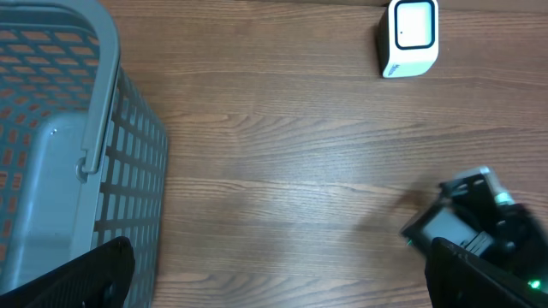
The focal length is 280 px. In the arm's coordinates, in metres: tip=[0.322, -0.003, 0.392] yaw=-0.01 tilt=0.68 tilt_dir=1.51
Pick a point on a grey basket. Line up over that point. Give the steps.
Grey basket: at (84, 139)
Going straight down, the gripper lands at: (266, 224)
Offset right in the image ≈ -0.149 m
Offset up in the image ≈ 0.072 m
Image right, in the arm's axes = (cos(yaw), sin(yaw)) = (cos(-0.01), sin(-0.01)) = (1.000, -0.010)
Image up, in the arm's axes = (-sin(yaw), cos(yaw)) = (0.010, 1.000)
Move = offset right · image right + offset up · image up = -0.149 · (1.000, -0.010) + 0.072 · (0.010, 1.000) = (-0.148, 0.073) m
Goal = tip + move = (0.322, -0.003) + (-0.148, 0.073) = (0.174, 0.070) m
Distance to move = √((-0.148)² + 0.073²) = 0.165 m
Lined up before moving (within 0.02 m)? 0.165 ≥ 0.02, so no
